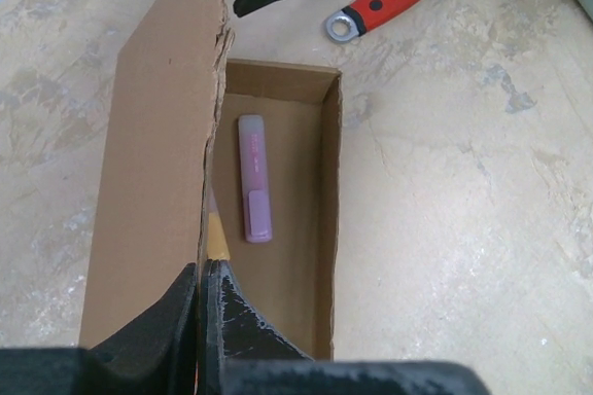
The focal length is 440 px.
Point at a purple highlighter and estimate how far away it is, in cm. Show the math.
Pixel: (251, 127)
Opposite edges: (250, 115), (259, 242)
Size in pixels = √((259 - 250)² + (242 - 115)²) = 127 px
Actual size ≈ 11.8 cm
Depth = focal length × actual size / size in pixels = 440 × 11.8 / 127 = 40.9 cm
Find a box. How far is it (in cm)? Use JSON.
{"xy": [284, 276], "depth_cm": 39.2}
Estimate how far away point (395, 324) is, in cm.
38.9
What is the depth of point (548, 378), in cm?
38.3
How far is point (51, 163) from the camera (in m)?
0.412
